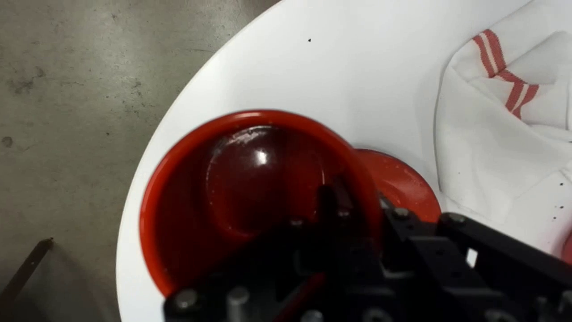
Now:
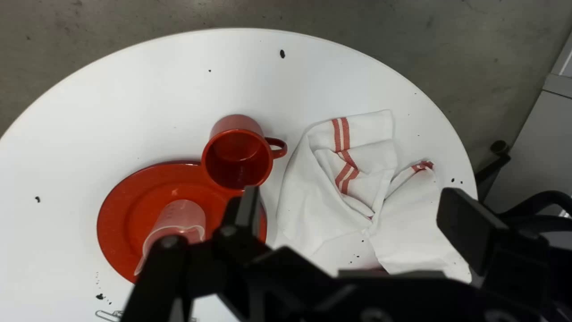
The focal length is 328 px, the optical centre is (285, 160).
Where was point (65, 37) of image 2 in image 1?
[137, 121]
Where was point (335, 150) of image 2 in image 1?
[489, 76]
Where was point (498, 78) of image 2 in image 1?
out of view
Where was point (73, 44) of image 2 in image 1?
[145, 125]
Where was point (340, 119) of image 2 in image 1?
[483, 33]
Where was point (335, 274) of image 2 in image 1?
[541, 240]
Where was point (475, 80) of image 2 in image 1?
out of view
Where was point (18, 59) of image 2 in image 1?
[106, 158]
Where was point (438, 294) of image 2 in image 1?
on the gripper
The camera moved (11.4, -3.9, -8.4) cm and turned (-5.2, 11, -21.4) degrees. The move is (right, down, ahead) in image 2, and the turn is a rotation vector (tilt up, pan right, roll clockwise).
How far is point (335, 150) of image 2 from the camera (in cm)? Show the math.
In image 1: (489, 76)
Lens distortion: small
Corrected for the turn = (489, 76) rotated by (5.2, -11, 21.4) degrees = (433, 118)
Shift in x = 433 − 335 = 98 px
Pixels from centre = 433 − 285 = 148 px
Depth = (focal length × move right − pixels from centre × move ahead) ÷ shift = (328 × 11.4 − 148 × (-8.4)) ÷ 98 = (3739.2 − (-1243.2)) ÷ 98 = 4982.4 ÷ 98 = 50.8 cm
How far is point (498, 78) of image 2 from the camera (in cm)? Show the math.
In image 1: out of view, so can't triangulate
Depth ≈ 131.3 cm
